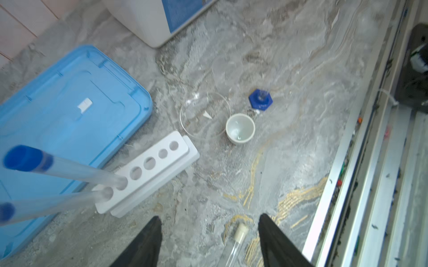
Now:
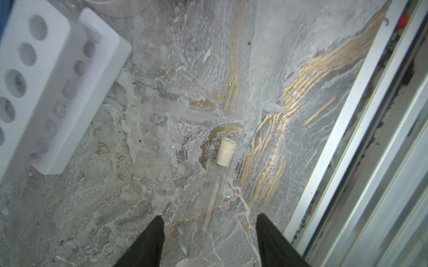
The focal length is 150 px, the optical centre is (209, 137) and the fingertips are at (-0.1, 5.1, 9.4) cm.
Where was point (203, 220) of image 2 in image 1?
out of view
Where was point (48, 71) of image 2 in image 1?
[169, 163]
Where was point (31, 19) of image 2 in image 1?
[172, 142]
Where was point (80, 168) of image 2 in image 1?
[135, 217]
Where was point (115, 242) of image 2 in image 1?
out of view
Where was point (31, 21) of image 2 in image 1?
[171, 142]
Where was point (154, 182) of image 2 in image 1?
[185, 244]
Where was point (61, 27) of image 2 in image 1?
[184, 148]
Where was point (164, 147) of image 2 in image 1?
[200, 219]
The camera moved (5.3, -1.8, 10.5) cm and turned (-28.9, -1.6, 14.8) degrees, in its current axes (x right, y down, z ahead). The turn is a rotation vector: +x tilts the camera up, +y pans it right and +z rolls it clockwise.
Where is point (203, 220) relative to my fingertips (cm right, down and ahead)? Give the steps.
Match in image 1: out of view, so can't triangulate
Depth ≈ 16.2 cm
Right of the camera ≈ -0.6 cm
Down from the camera ≈ 8.4 cm
Offset = (right, down, depth) − fingertips = (-0.6, 8.4, 16.2) − (-0.1, 5.1, 9.4) = (-0.5, 3.3, 6.8) cm
Between the fingers? no
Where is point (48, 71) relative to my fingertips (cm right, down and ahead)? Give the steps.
Match in image 1: (169, 163)
Lens distortion: small
With the camera's turn undone = (169, 163) rotated by (28.9, 1.6, -14.8) degrees = (171, 96)
Disparity in x = 171 − 48 = 123 px
Pixels from centre = 171 − 209 = -38 px
Depth = (focal length × move right − pixels from centre × move ahead) ÷ disparity = (150 × 5.3 − (-38) × 10.5) ÷ 123 = (795 − (-399)) ÷ 123 = 1194 ÷ 123 = 9.7 cm
Right of the camera ≈ -10.4 cm
Down from the camera ≈ -4.0 cm
Offset = (right, down, depth) − fingertips = (-10.4, -4.0, 9.7) − (-0.1, 5.1, 9.4) = (-10.3, -9.1, 0.3) cm
Between the fingers? no
